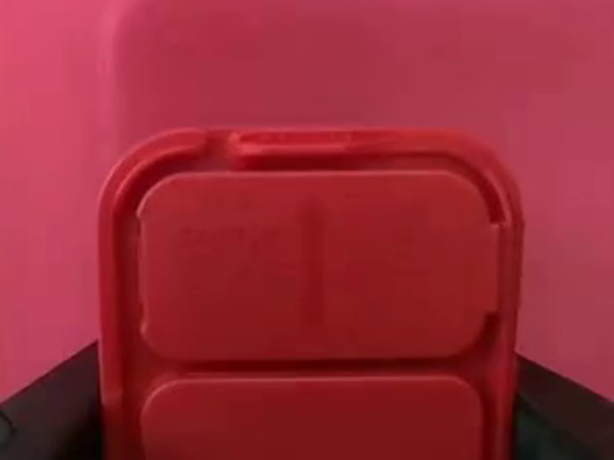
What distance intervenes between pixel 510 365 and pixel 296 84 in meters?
0.103

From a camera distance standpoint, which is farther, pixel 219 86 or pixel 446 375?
pixel 219 86

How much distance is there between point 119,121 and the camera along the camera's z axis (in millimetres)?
161

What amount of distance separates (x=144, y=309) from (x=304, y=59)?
0.106 meters

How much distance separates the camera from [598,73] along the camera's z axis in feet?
0.581

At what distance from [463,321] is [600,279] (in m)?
0.124

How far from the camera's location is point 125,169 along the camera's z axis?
0.244ft

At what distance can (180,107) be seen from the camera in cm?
16.3

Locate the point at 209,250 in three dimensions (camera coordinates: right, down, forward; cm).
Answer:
(-1.1, 0.2, 7.4)

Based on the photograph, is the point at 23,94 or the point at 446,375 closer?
the point at 446,375

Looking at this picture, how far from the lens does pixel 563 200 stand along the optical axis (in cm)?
18.2

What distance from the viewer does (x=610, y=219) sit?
185 millimetres

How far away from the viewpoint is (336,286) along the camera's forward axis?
0.077 metres

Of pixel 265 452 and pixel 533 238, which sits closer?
pixel 265 452

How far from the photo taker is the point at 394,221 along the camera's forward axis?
0.076m

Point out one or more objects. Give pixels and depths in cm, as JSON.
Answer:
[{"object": "red tin", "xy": [315, 361], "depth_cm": 7.8}]

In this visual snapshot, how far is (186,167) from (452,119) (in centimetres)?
11.2

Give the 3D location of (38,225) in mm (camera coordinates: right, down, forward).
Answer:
(-67, -1, 163)
